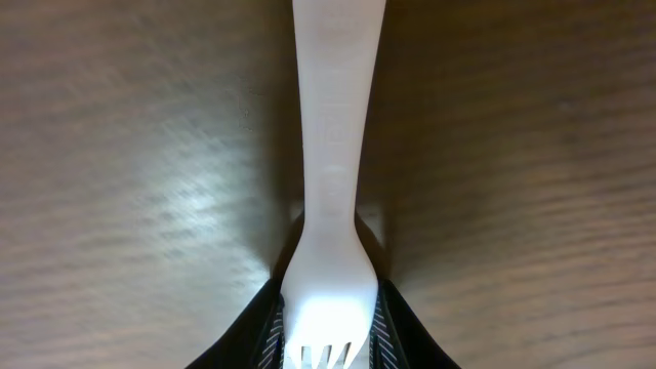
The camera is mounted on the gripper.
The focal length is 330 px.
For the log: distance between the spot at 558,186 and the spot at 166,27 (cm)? Somewhere around 9.7 centimeters.
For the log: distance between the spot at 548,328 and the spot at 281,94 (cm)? Somewhere around 10.6 centimeters.
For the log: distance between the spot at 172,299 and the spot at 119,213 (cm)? Somewhere around 3.1 centimeters.
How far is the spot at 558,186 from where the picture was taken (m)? About 0.082 meters from the camera.
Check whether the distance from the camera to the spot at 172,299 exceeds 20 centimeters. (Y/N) N
